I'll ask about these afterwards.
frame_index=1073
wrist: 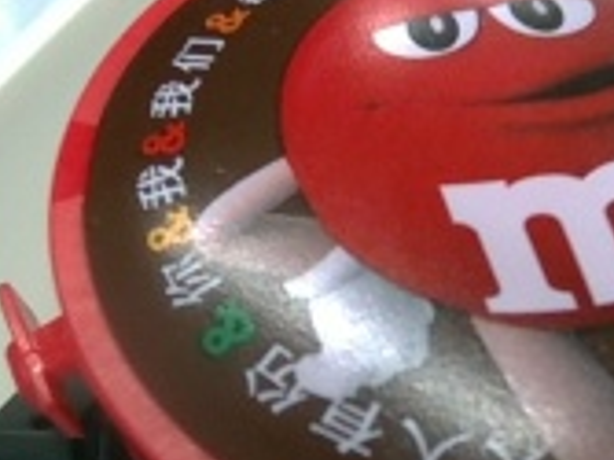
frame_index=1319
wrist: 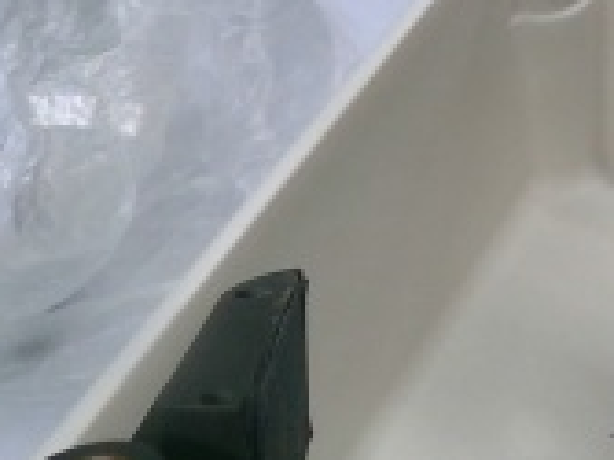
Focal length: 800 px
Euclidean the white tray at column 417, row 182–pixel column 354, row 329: 3.7cm.
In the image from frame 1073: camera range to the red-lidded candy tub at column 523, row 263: 6.3cm.
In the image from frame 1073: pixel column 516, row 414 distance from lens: 5.5cm.
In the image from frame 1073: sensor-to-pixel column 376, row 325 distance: 6.1cm.
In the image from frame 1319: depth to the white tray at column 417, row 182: 18.4cm.
